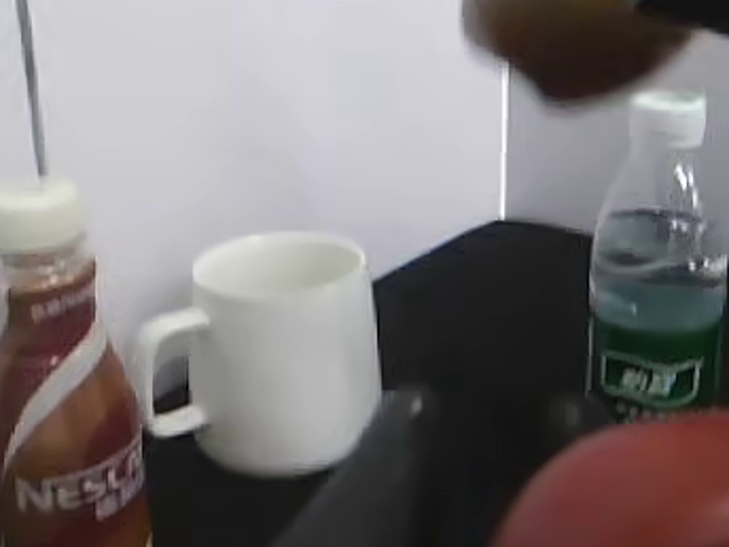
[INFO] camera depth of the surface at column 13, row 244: 14.5 inches.
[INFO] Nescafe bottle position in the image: column 58, row 414
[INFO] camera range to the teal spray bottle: Not in view.
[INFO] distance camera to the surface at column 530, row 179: 32.0 inches.
